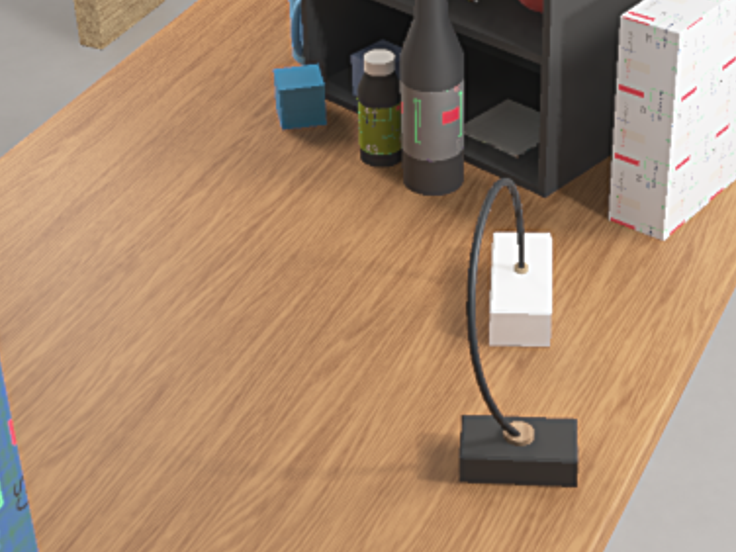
Question: From the camera's point of view, which is nearer: the spot at (453, 415) or the spot at (374, 155)? Return JSON.
Answer: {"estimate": "spot at (453, 415)"}

Question: Would you say the spot at (310, 0) is behind the box at (688, 92), depth-wise, from the camera's view? Return JSON.
Answer: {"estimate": true}

Question: Which would the camera see as farther away: the bottle at (380, 110) or the spot at (719, 472)? Return JSON.
Answer: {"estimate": "spot at (719, 472)"}

Question: How much is the distance from the bottle at (380, 110) to the spot at (402, 149) in metres? Return JSON.
Answer: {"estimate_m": 0.06}

Question: How far from the camera would you say the spot at (417, 122) is in metres? Return JSON.
Answer: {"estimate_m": 1.53}

Question: For this image, determine the depth of the spot at (402, 149). Answer in metres. Return JSON.
Answer: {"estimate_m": 1.62}

